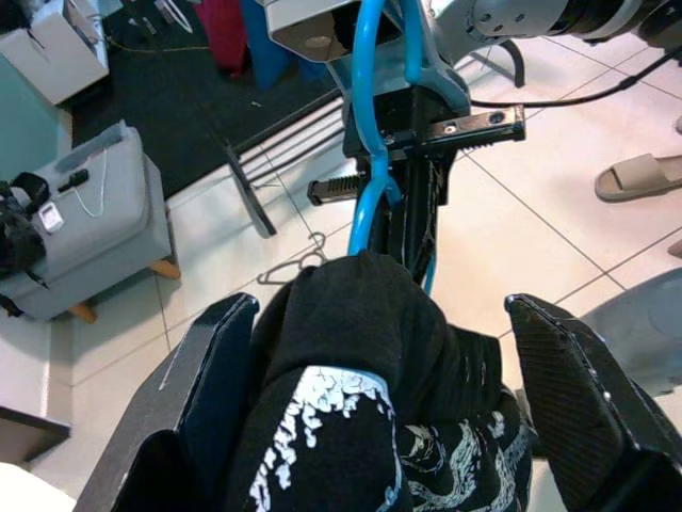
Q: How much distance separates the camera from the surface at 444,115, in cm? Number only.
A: 22
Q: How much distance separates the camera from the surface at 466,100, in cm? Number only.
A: 22
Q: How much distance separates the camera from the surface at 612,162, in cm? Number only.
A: 109
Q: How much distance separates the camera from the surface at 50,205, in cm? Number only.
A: 114
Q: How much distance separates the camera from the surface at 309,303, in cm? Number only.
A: 10
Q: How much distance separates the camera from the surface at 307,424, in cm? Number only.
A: 8
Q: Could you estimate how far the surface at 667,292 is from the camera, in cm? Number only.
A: 35
